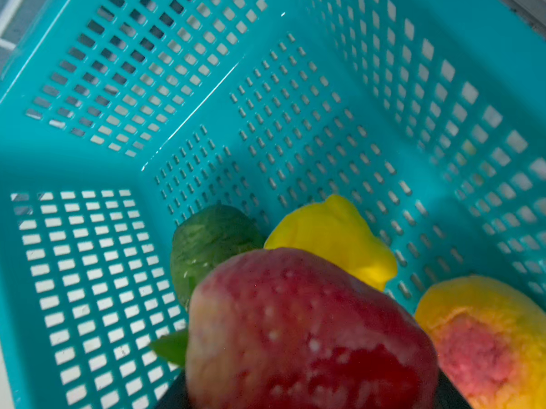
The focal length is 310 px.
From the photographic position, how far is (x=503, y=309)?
117mm

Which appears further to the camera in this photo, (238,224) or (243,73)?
(243,73)

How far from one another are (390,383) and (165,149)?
260 millimetres

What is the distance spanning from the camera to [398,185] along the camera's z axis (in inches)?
7.28

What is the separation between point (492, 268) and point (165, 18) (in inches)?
9.75

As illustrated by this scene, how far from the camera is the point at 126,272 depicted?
23.7 centimetres

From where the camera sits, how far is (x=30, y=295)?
0.197 metres

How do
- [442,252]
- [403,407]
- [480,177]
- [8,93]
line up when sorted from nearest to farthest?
[403,407], [480,177], [442,252], [8,93]

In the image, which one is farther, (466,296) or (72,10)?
(72,10)

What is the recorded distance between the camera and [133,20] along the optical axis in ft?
0.659

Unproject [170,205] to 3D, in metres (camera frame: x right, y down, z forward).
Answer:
(-0.087, 0.000, 0.279)

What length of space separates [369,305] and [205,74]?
0.228 meters

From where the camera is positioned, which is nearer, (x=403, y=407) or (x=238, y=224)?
(x=403, y=407)

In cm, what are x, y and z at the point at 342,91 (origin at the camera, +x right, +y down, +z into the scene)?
(4.9, -7.3, 20.5)

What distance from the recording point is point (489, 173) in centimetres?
11.7

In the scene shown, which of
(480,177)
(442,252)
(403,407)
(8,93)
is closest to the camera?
(403,407)

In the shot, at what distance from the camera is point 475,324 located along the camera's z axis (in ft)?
0.388

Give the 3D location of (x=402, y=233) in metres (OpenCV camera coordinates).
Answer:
(0.081, 0.017, 0.183)

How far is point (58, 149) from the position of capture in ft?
0.804

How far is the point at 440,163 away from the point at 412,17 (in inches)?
3.07

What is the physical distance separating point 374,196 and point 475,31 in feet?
0.385

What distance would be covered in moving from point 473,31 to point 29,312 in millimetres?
248

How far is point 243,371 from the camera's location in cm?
6.5
